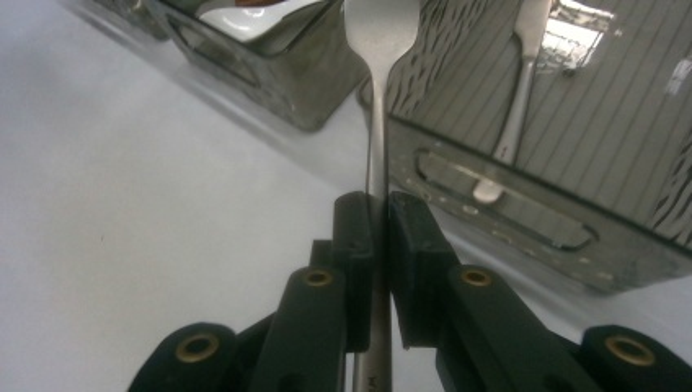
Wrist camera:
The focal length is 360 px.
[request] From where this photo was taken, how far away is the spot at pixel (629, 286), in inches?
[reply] 6.1 in
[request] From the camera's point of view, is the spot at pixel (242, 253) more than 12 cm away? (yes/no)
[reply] yes
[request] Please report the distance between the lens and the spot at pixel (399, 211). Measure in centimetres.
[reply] 8.3 cm
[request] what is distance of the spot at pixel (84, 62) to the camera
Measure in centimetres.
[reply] 32.9 cm
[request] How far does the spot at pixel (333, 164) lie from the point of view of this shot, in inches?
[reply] 9.5 in
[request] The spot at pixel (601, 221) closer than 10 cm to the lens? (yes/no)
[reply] no
